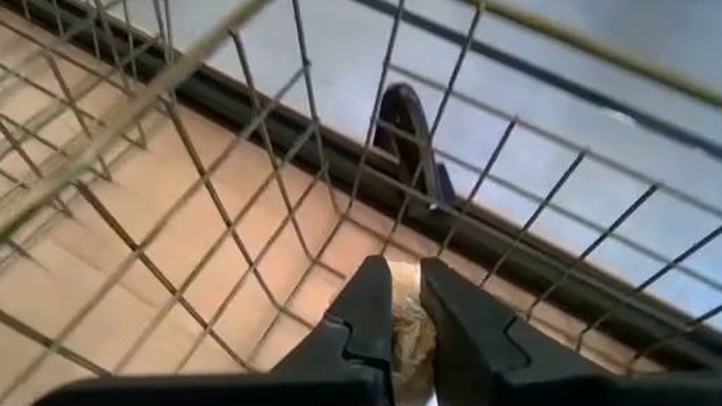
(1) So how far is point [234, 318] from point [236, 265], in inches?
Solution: I'd say 1.0 inches.
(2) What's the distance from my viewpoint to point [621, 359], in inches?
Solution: I'd estimate 8.3 inches.
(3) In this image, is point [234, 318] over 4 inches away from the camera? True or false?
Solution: True.
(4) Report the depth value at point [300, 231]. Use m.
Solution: Roughly 0.230 metres.
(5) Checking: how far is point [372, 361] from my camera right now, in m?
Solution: 0.061 metres or so.
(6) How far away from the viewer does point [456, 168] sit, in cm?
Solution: 23.3 centimetres from the camera.
